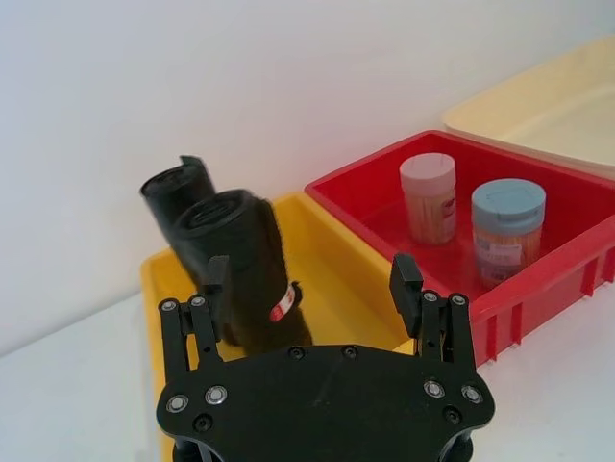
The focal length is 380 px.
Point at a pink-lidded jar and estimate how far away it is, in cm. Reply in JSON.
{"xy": [428, 173], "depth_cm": 34.3}
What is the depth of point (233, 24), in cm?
39.1
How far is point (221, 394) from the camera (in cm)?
10.0
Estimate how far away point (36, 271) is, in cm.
41.1
